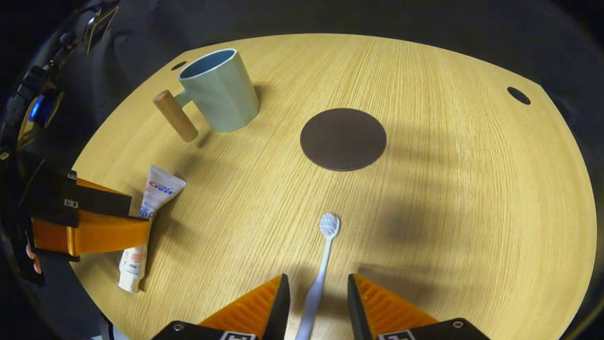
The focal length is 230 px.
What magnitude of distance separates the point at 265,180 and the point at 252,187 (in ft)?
0.049

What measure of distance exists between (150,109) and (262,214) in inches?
15.60

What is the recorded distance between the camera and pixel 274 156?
0.220 m

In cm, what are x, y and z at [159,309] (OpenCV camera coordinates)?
(-14.6, 15.0, 13.6)

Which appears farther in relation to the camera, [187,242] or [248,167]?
[248,167]

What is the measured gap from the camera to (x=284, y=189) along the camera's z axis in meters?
0.194

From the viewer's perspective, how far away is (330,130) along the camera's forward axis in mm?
226

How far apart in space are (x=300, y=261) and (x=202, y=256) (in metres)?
0.089

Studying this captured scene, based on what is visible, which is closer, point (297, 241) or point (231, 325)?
point (231, 325)

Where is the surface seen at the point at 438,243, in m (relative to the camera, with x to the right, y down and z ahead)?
(0.108, 0.064, 0.141)

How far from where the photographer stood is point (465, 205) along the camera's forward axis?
0.154 meters

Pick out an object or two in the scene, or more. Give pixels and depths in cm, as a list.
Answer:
- white toothbrush (314, 292): 13.5 cm

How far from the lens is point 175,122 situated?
197 mm

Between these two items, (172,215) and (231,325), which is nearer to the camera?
(231,325)

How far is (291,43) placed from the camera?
1.419ft

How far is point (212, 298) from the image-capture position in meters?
0.143

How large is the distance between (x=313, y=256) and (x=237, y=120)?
7.33 inches

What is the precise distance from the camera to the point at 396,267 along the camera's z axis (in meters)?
0.137
